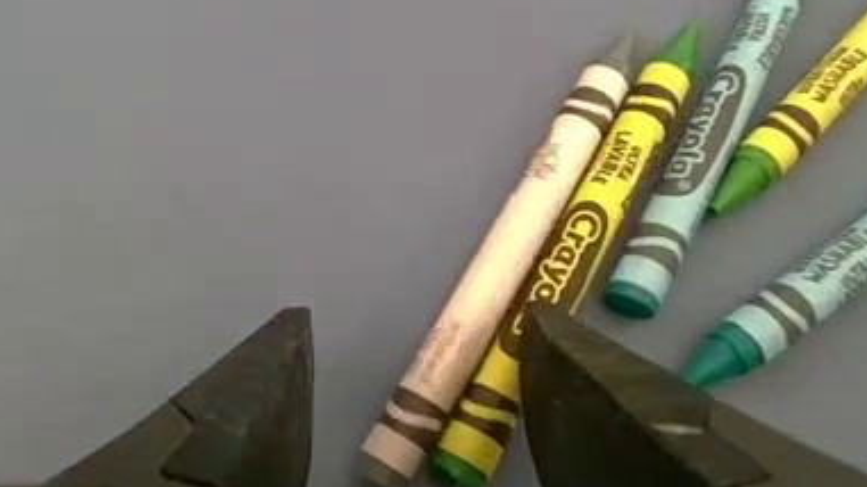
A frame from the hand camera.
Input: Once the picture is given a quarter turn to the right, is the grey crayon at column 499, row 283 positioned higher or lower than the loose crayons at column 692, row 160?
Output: higher
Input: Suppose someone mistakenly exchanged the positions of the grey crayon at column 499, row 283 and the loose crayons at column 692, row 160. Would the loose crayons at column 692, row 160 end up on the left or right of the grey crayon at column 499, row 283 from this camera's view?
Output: left
